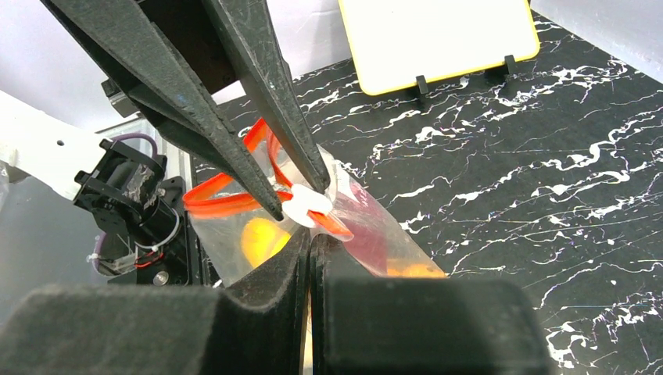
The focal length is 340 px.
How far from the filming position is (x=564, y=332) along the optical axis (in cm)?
32.4

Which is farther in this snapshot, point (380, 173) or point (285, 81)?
point (380, 173)

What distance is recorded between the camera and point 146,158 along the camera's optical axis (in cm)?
38.9

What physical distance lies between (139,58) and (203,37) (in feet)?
0.150

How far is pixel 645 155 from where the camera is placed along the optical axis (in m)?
0.428

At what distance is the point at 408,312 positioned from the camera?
32mm

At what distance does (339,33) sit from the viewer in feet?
2.129

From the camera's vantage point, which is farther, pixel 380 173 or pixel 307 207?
pixel 380 173

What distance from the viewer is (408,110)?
0.547 m

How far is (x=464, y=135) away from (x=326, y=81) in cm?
27.5

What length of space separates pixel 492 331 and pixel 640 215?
1.593 ft

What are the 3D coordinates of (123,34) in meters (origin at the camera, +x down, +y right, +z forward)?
(-0.045, -0.061, 0.097)

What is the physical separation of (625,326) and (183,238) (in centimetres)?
50.3

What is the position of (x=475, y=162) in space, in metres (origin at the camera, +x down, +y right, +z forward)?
(-0.040, 0.197, 0.464)

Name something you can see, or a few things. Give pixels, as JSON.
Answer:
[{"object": "zipper", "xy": [234, 200]}]

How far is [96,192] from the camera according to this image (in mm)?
348

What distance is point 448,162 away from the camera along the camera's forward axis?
1.549 ft

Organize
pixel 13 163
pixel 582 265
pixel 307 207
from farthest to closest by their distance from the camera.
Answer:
pixel 582 265 > pixel 13 163 > pixel 307 207
